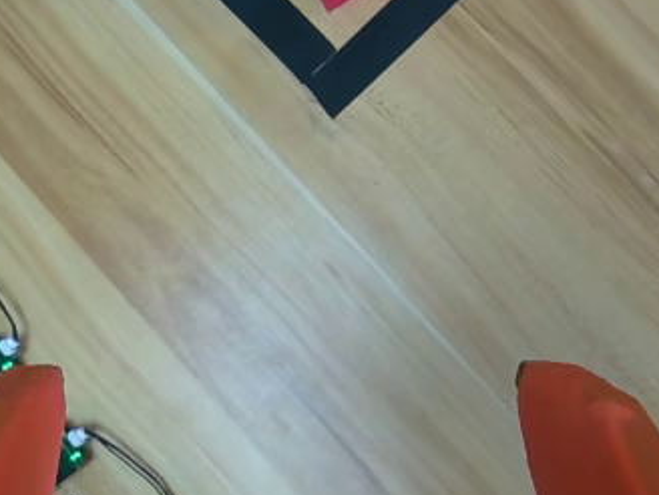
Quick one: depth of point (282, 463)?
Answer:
33.6 centimetres
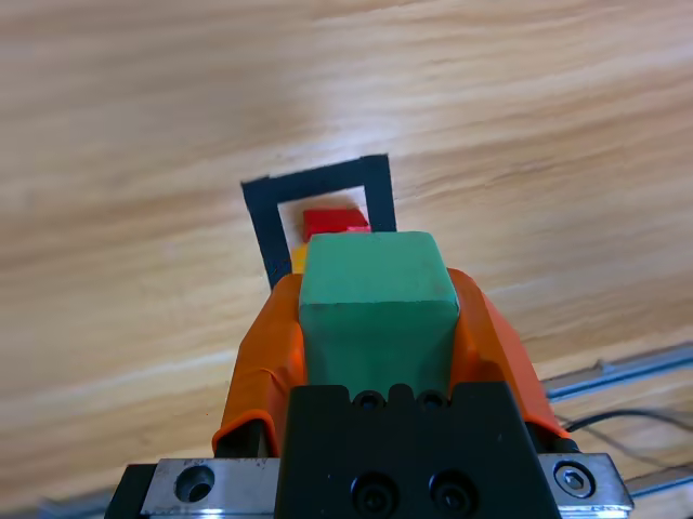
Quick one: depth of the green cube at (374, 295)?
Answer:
10.7 centimetres
